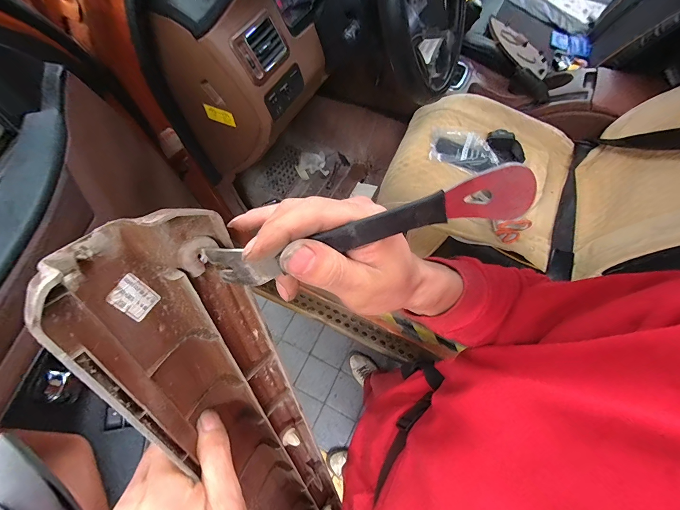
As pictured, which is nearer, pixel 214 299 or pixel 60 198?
pixel 214 299

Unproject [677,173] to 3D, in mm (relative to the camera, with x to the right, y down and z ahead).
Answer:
(726, -176, 676)

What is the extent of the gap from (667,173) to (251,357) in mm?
949

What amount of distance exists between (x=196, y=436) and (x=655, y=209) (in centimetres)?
91.3

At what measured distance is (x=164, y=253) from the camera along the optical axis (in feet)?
0.62

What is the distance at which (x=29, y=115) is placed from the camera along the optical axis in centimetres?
37.7

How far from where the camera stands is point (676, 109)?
716mm

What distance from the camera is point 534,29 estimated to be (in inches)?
49.31

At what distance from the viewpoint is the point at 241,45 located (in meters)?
0.53

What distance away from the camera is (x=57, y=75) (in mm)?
378

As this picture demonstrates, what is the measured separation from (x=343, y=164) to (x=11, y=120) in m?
0.98

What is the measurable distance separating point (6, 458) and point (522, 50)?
5.017ft

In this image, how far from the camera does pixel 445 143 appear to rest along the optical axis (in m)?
0.85

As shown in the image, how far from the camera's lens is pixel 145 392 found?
194 millimetres

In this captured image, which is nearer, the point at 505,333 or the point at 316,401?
the point at 505,333

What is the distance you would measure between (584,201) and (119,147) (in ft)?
3.45

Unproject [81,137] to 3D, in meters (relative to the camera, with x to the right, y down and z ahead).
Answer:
(-0.338, -0.153, 0.406)

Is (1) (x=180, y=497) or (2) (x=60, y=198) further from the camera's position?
(2) (x=60, y=198)

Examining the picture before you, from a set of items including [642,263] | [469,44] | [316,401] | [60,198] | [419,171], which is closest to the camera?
[60,198]

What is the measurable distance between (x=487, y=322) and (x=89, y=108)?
22.58 inches

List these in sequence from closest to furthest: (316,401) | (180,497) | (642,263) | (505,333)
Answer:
(180,497) → (505,333) → (642,263) → (316,401)

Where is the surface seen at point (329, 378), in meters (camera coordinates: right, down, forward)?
(-0.048, 0.556, 1.413)

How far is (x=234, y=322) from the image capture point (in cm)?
24.2
